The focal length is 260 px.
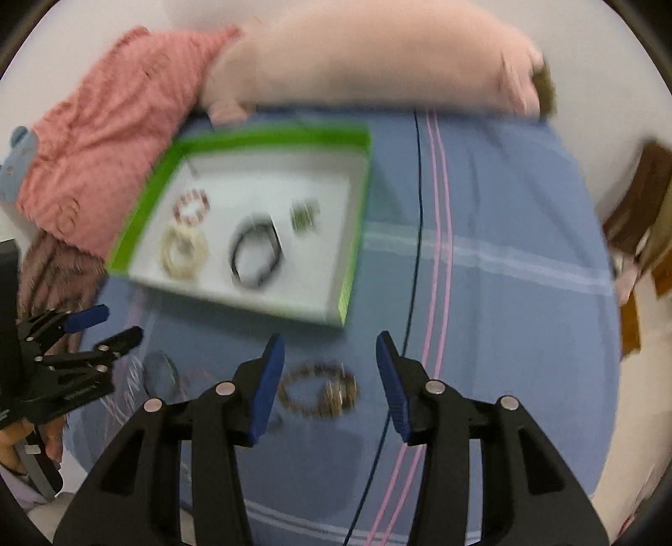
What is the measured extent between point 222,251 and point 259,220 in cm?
6.6

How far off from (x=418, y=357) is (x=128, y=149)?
54.2 cm

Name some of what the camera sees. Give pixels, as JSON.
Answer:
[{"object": "brown bead bracelet", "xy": [318, 390]}]

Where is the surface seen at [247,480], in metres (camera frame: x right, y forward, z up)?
(-0.083, 0.182, -0.200)

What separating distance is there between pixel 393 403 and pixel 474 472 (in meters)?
0.200

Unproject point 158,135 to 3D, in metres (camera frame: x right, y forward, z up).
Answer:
(-0.327, 0.355, 0.261)

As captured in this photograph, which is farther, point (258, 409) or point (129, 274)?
point (129, 274)

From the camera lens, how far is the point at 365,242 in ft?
0.889

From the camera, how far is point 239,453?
0.195 m

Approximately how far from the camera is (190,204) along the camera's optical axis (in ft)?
1.065

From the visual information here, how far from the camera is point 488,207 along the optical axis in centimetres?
27.3

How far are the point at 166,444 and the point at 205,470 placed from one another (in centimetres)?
2.1

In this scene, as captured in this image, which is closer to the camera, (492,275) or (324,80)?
(492,275)

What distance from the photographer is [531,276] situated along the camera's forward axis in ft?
0.763

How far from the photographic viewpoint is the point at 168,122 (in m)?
0.353

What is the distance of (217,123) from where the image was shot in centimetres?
38.8

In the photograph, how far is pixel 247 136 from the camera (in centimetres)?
27.0

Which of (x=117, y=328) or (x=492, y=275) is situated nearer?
(x=492, y=275)
